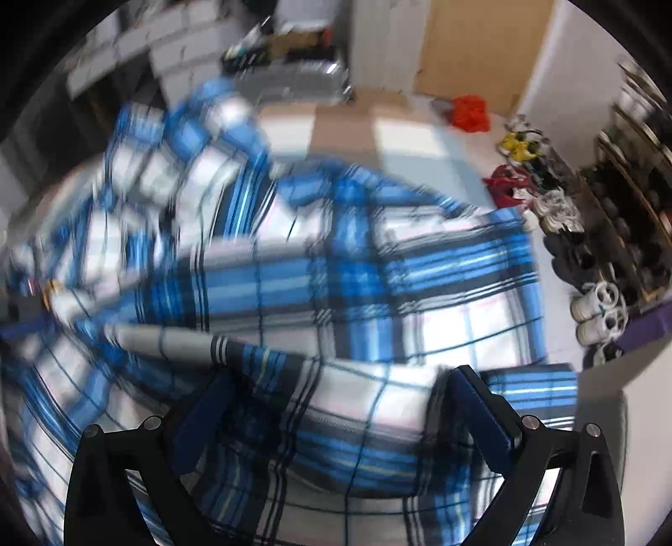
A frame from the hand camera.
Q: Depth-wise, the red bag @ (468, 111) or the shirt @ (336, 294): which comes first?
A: The shirt.
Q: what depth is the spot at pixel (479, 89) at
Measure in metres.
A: 1.097 metres.
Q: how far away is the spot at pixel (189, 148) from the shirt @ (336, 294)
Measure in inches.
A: 5.3 inches.
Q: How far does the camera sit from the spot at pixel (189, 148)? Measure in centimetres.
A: 12.3 centimetres.
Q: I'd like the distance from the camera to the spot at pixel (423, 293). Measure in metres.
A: 0.113 metres.
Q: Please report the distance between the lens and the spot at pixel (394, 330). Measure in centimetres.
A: 10.3 centimetres.
